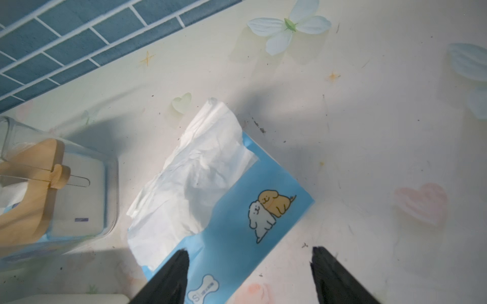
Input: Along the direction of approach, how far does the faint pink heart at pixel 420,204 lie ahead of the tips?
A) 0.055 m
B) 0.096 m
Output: A
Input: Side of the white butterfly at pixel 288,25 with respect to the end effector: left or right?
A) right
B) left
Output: A
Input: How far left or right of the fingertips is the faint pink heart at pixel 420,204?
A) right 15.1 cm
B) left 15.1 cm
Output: A
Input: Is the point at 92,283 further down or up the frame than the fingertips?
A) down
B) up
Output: A
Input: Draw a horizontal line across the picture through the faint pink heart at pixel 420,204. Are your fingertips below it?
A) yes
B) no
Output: A
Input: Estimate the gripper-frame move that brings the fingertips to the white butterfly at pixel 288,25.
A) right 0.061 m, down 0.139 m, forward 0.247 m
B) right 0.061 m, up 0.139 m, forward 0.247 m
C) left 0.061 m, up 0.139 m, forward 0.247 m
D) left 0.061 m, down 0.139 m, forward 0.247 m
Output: B
